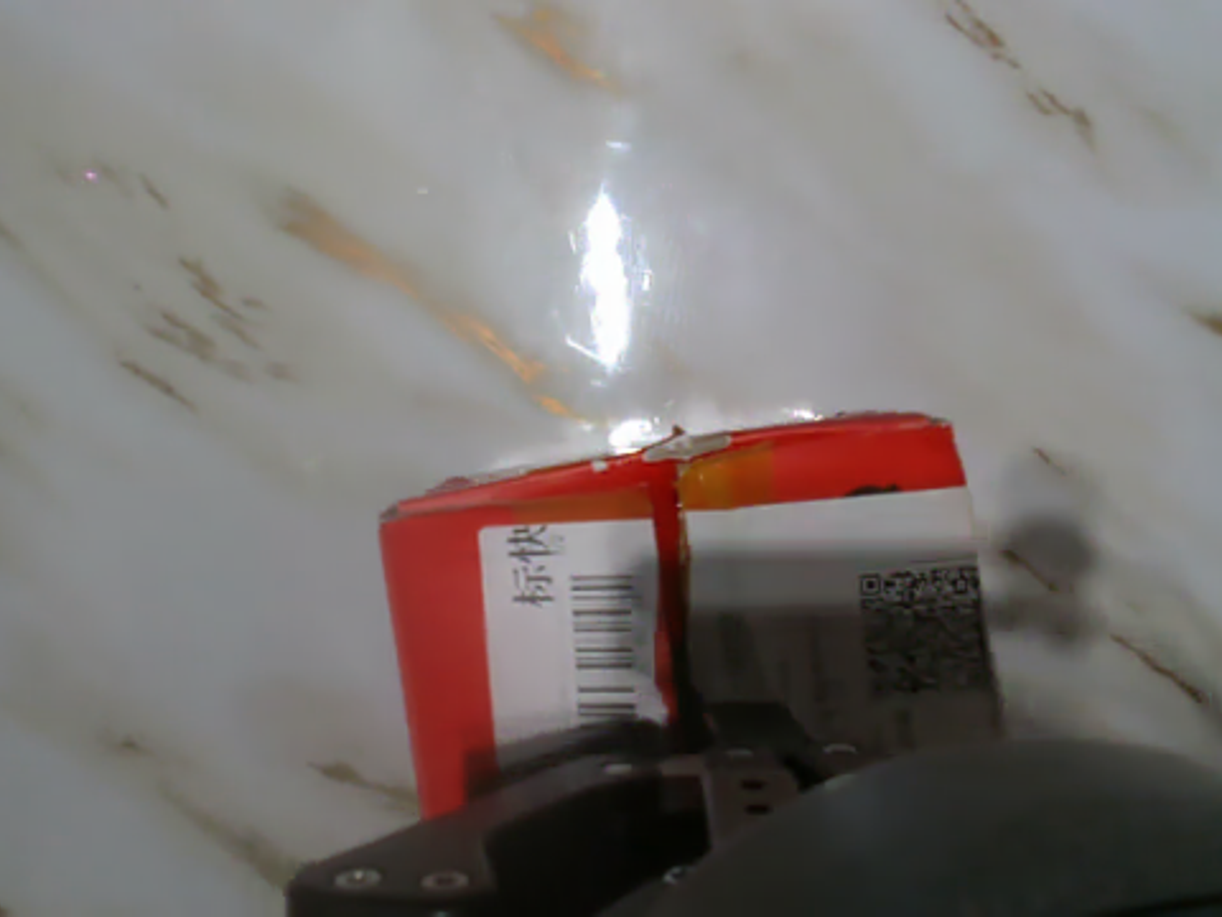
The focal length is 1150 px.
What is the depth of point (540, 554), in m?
0.239
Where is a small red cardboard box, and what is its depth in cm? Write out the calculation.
Position in the image: (535, 559)
Edges: (402, 665), (953, 440)
Span in pixels = √((953 - 402)² + (665 - 440)²) = 595 px
Real span ≈ 12.5 cm
Distance = focal length × real span / span in pixels = 1150 × 12.5 / 595 = 24.2 cm
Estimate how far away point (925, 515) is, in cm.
23.7
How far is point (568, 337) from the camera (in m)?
0.381
